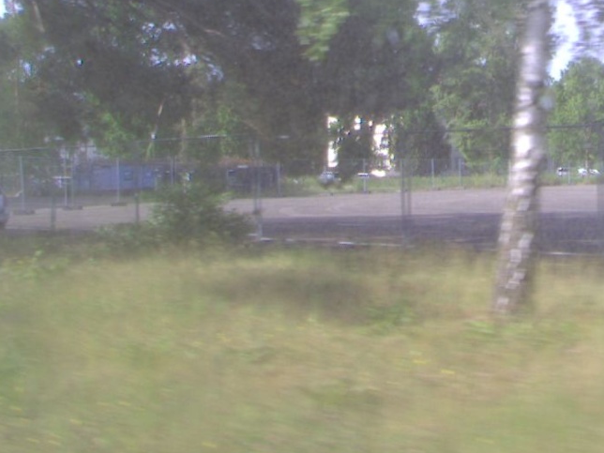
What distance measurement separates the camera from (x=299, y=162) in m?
14.1

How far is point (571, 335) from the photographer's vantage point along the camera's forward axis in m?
6.09

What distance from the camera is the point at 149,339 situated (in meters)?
7.12

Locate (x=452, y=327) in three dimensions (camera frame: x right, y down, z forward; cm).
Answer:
(111, 71, 671)

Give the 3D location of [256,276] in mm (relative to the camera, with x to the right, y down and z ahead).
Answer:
(-428, 489, 9849)

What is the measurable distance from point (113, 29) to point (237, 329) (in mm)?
13086

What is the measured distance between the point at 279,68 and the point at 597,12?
5462mm

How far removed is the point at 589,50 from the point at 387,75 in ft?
14.2

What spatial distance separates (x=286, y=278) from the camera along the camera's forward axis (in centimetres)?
978

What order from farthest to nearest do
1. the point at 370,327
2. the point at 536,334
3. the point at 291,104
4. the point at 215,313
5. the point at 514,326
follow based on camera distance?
1. the point at 291,104
2. the point at 215,313
3. the point at 370,327
4. the point at 514,326
5. the point at 536,334

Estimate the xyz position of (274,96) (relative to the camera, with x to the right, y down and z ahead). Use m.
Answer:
(-0.36, -1.80, 13.43)

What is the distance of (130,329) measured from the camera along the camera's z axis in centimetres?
716

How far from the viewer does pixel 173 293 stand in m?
8.60

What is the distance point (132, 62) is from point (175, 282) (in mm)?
11648

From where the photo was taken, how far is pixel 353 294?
8815 mm

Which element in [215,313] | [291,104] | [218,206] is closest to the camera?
[215,313]

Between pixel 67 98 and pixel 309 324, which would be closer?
pixel 309 324

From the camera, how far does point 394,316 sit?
292 inches

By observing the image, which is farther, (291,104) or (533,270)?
(291,104)

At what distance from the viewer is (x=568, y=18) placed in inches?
346

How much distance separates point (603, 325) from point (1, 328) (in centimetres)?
399

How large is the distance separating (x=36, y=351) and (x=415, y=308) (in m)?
3.30

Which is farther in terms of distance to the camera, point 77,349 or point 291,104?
point 291,104
